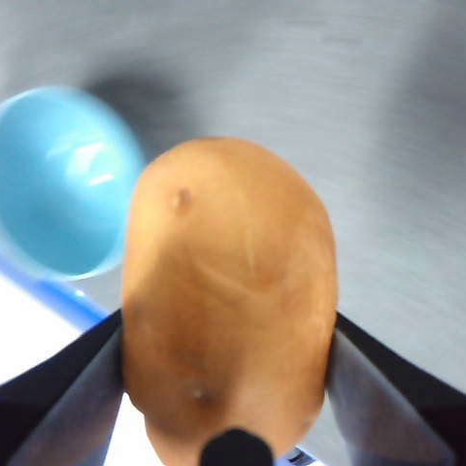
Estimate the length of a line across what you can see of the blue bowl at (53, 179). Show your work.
True span ≈ 12.3 cm
Edge pixels: (30, 272), (74, 89)
Span in the image = √((74 − 30)² + (272 − 89)²) = 188 px
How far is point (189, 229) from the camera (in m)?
0.095
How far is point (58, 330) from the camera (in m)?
0.366
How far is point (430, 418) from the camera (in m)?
0.075
